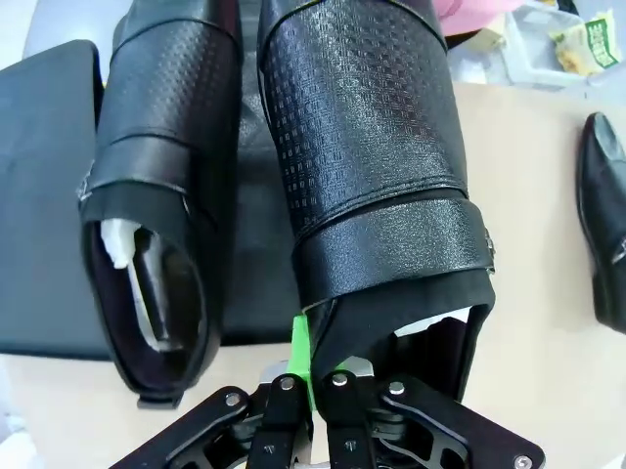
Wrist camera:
Out of the stand located at (39, 195) and the point at (527, 276), closest to the camera is the stand located at (39, 195).
The point at (491, 199) lies at roughly 0.334 metres from the camera.
The camera is separated from the point at (85, 126) by 0.201 metres.
